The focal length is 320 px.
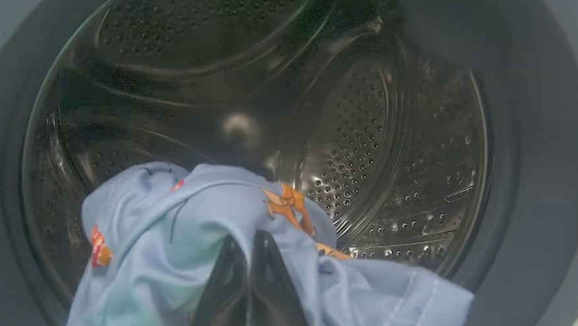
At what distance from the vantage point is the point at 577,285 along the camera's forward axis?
0.545 feet

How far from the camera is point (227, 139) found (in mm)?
474

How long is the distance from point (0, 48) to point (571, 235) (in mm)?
248

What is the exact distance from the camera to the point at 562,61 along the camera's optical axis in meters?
0.131

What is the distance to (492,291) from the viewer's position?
20.6cm

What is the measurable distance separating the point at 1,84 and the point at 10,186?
6.4 centimetres

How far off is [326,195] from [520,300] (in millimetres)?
327

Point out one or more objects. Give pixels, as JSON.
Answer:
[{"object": "clothes", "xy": [154, 262]}, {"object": "steel drum", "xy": [377, 149]}]

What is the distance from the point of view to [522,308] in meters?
0.185

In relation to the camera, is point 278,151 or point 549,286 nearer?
point 549,286

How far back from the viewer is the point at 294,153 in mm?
493

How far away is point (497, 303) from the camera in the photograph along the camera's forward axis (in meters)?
0.200

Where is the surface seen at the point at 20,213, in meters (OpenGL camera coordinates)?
(-0.143, -0.026, -0.155)

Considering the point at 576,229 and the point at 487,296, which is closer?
the point at 576,229

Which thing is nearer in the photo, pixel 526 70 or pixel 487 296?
pixel 526 70

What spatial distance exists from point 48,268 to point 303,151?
1.203 ft

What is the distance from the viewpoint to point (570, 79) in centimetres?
13.4

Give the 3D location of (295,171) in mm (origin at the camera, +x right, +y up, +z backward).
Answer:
(12, -15, -496)
